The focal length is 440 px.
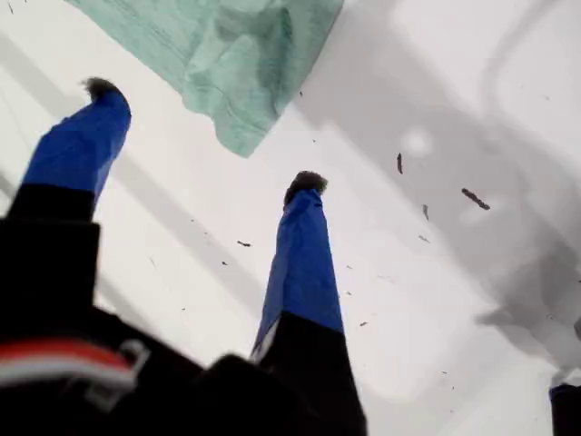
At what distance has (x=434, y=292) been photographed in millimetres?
253

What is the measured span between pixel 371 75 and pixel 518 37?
0.201 ft

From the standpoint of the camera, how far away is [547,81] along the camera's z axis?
18.0 centimetres

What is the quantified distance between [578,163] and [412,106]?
7.3 cm

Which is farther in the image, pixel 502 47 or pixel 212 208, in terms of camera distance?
pixel 212 208

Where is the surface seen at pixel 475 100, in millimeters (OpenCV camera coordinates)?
(82, -52, 195)

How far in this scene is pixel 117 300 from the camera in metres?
0.410

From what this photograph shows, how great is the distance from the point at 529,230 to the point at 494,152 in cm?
4.3

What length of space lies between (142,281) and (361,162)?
9.14 inches

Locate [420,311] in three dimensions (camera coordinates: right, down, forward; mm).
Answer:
(79, 55, 264)

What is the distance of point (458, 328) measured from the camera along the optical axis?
257 mm

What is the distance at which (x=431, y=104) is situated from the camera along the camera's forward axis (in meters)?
0.204

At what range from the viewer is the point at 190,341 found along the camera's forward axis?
388 millimetres

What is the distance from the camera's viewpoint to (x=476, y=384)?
272mm

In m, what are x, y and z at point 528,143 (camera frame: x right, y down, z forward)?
(0.104, -0.032, 0.194)

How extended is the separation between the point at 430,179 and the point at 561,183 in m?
0.055

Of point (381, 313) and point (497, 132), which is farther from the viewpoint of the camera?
point (381, 313)

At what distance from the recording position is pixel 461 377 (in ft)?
0.900

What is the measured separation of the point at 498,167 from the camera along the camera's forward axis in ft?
0.671

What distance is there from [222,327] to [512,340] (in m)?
0.209
